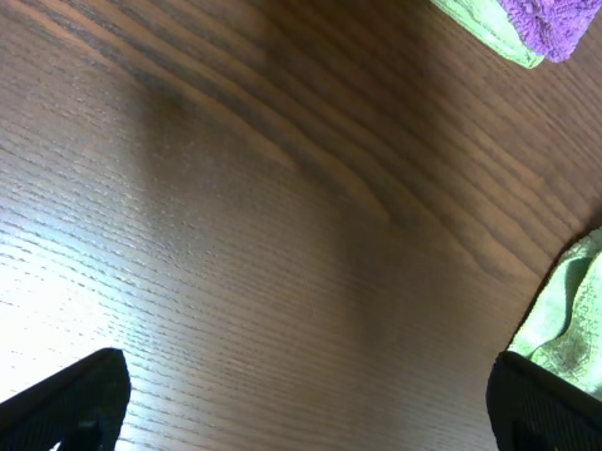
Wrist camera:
Point x=502, y=420 sits 9 cm from the camera.
The distance from the camera to point x=123, y=371 comes out to 10 cm.
The camera sees point x=122, y=100 at a depth of 17 cm.
Of the pair point x=131, y=173 and point x=217, y=368, the one farther out is point x=217, y=368.
The distance from the camera to point x=126, y=298 is 18 cm.
From the lens, point x=47, y=77 is about 16 cm away.
